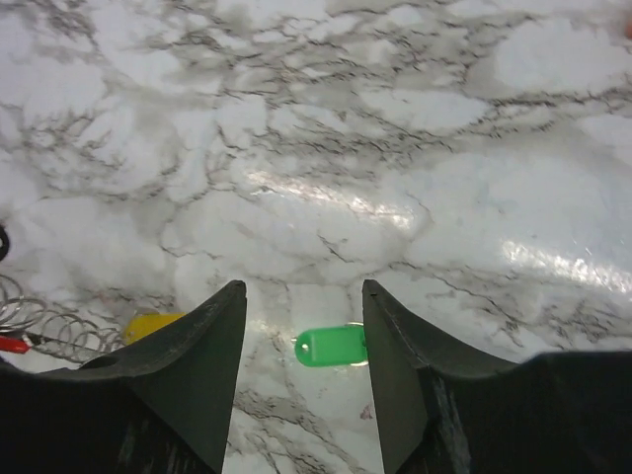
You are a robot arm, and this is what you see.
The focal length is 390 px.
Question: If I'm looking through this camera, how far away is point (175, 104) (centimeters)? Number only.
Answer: 29.8

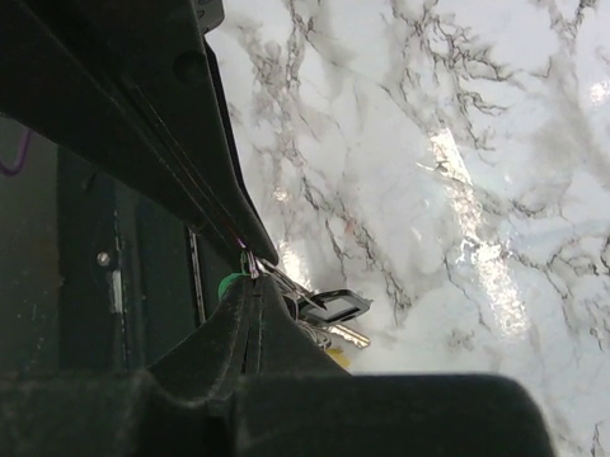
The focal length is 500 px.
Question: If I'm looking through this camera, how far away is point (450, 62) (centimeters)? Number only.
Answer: 37.9

